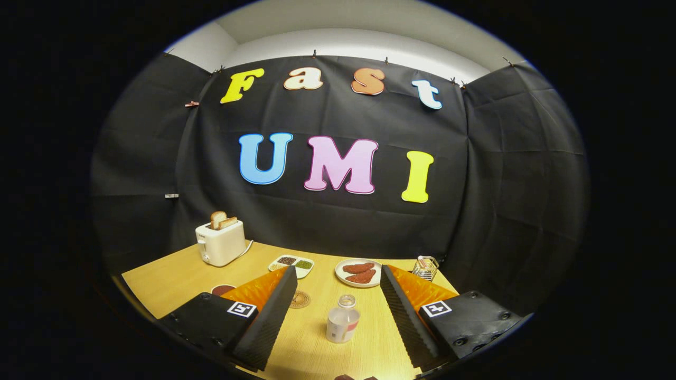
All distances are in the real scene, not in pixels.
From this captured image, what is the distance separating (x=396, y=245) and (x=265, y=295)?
2.909 feet

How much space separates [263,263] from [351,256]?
1.517 feet

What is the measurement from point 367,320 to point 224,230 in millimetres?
578

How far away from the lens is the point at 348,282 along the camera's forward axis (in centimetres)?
51.3

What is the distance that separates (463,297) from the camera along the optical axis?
6.3 cm

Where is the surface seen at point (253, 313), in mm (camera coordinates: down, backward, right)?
(68, -59, -45)

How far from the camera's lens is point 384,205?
2.786 feet

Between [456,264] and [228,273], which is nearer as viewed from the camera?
[228,273]

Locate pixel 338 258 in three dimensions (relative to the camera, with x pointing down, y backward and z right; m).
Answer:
(0.312, -0.718, -0.017)

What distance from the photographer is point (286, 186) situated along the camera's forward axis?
32.86 inches

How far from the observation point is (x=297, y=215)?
849 millimetres

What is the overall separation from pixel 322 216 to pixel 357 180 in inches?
10.56

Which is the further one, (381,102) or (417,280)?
(381,102)

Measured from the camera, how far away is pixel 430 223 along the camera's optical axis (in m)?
0.862

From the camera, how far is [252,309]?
62 mm

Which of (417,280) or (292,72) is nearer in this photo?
(417,280)

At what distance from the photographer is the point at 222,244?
1.631ft

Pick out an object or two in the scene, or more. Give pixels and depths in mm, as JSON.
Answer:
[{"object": "toaster", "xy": [220, 243], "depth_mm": 486}, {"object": "divided dish", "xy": [298, 262], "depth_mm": 639}, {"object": "round coaster", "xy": [300, 299], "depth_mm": 410}, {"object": "plate", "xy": [359, 273], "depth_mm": 597}, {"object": "uncapped bottle", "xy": [343, 319], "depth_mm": 237}]
